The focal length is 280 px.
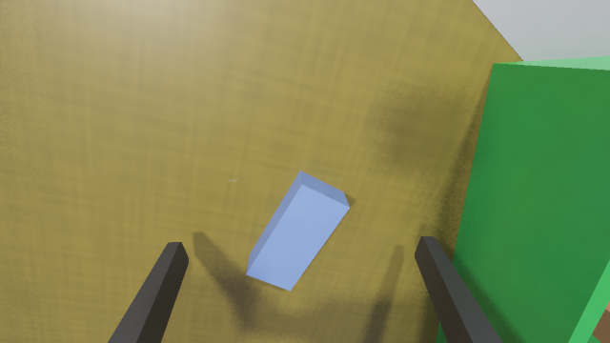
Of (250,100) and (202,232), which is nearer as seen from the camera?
(250,100)

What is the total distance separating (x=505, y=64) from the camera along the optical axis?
4.23 inches

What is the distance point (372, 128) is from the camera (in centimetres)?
12.2

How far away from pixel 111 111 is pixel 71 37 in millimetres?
28

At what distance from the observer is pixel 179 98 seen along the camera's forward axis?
111 millimetres

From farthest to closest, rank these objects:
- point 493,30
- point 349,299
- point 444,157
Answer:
point 349,299
point 444,157
point 493,30

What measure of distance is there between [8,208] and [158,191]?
6.8cm

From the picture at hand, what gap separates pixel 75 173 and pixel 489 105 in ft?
0.60

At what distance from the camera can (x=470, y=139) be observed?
0.13 m

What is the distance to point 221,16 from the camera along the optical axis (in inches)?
3.98

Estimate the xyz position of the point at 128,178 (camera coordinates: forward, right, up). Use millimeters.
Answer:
(124, -79, -3)

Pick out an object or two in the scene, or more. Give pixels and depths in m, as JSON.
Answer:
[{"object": "block", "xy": [296, 232], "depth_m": 0.124}]

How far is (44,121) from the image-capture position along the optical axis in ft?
0.37

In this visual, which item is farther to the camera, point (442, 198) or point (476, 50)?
point (442, 198)

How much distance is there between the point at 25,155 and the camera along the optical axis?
0.12 m

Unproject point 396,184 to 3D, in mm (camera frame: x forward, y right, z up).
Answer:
(134, 44, -6)

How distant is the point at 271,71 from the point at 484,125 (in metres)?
0.10

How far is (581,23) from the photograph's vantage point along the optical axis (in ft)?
0.36
